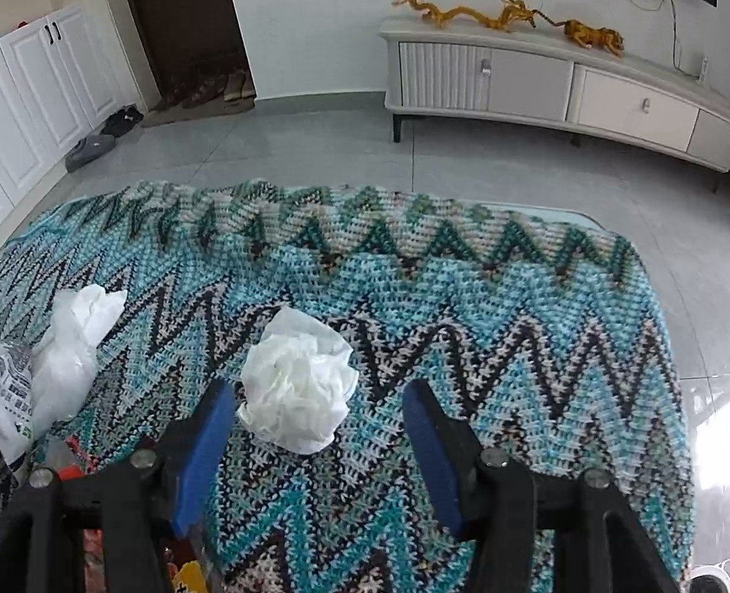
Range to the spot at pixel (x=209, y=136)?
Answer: 1436 millimeters
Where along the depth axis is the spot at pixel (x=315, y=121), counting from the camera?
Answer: 1396 millimeters
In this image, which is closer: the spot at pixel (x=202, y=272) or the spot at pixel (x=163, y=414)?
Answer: the spot at pixel (x=163, y=414)
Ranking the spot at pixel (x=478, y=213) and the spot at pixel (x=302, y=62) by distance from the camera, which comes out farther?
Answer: the spot at pixel (x=302, y=62)
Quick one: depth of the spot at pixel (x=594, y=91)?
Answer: 928 millimeters
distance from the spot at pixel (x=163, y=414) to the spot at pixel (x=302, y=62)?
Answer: 1509 millimeters
